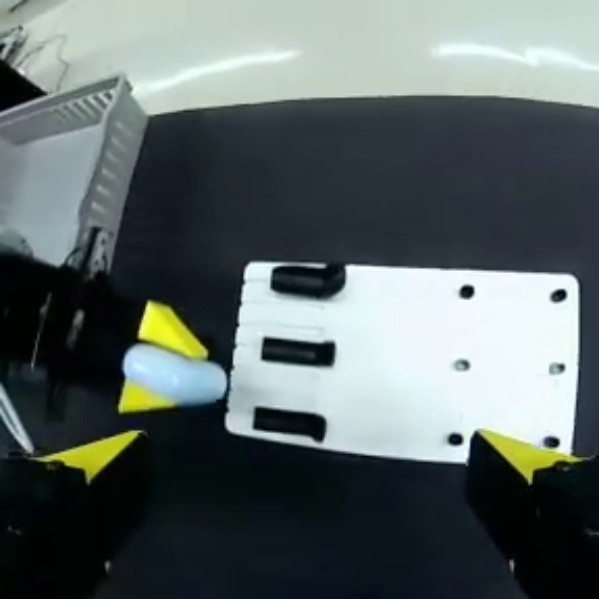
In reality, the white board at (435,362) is 15.7 cm wide.
